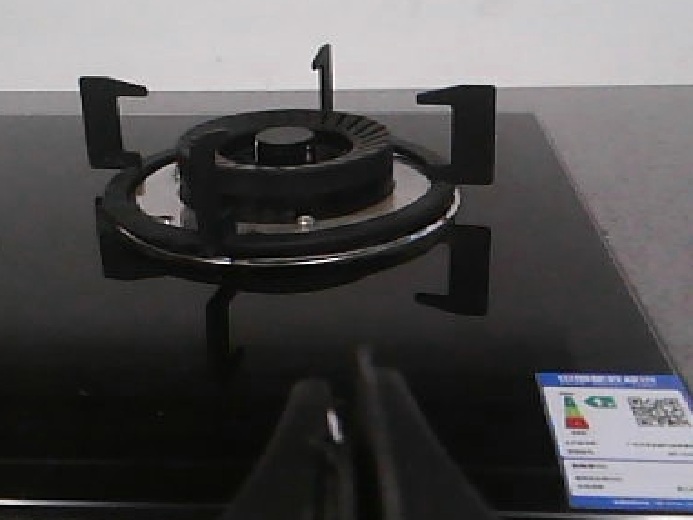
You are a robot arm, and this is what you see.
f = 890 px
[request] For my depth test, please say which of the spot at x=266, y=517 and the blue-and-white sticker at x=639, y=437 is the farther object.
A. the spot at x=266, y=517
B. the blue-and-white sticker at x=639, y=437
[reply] B. the blue-and-white sticker at x=639, y=437
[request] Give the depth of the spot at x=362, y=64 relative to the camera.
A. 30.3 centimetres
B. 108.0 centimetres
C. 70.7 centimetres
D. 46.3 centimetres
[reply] C. 70.7 centimetres
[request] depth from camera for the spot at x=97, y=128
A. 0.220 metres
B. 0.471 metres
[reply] B. 0.471 metres
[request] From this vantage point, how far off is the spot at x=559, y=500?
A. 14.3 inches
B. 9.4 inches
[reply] B. 9.4 inches
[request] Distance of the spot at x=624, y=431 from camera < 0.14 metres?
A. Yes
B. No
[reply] B. No
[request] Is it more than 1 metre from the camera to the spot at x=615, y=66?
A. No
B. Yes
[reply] A. No
